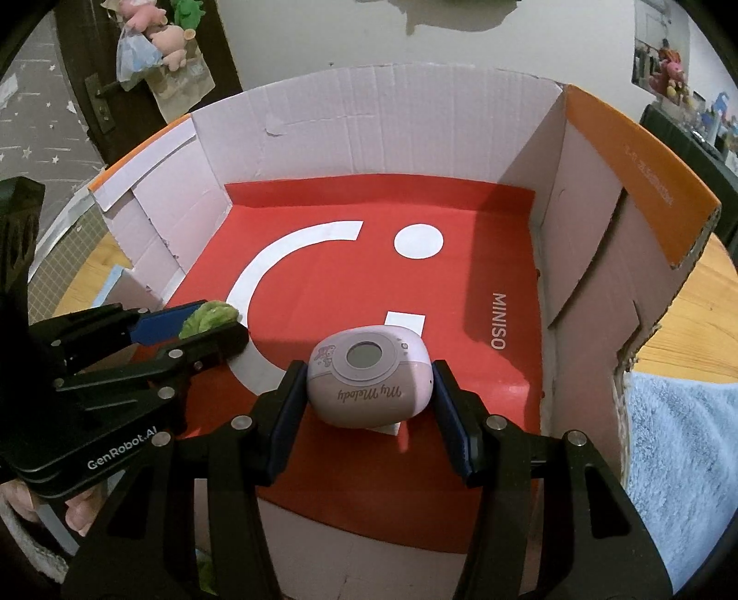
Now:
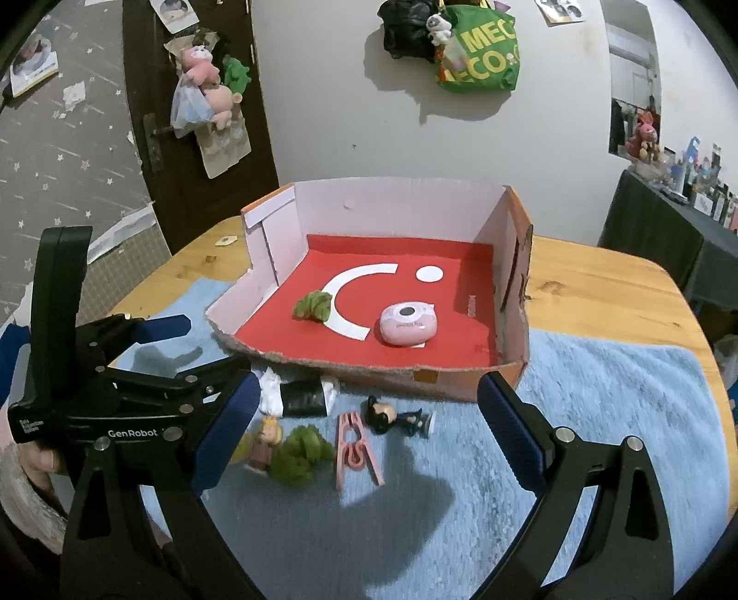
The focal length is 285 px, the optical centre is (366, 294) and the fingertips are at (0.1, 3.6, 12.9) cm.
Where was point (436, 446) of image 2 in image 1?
out of view
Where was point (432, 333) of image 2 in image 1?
[418, 406]
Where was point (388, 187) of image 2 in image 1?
[333, 89]
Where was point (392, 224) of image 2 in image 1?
[349, 152]
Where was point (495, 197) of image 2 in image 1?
[542, 103]
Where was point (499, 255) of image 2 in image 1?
[545, 204]
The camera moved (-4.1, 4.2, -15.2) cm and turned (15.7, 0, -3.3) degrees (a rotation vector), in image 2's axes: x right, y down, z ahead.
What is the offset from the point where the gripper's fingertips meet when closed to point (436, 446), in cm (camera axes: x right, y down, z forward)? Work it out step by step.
In image 1: out of view, so can't triangulate
Depth: about 17.6 cm
Right of the camera: about 4.9 cm
Down from the camera: about 10.7 cm
From the fingertips = (right, down, depth) - fingertips = (4.9, 10.7, 17.6) - (0.1, 3.6, 12.9) = (4.8, 7.1, 4.7) cm
Between the fingers? no
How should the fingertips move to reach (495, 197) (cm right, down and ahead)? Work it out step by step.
In image 1: (542, 103)
Lens distortion: too large to triangulate
Depth: about 28.8 cm
Right of the camera: about 14.7 cm
Down from the camera: about -11.0 cm
From the fingertips = (right, down, depth) - fingertips = (14.7, -11.0, 28.8) - (0.1, 3.6, 12.9) = (14.6, -14.6, 15.9) cm
Between the fingers? no
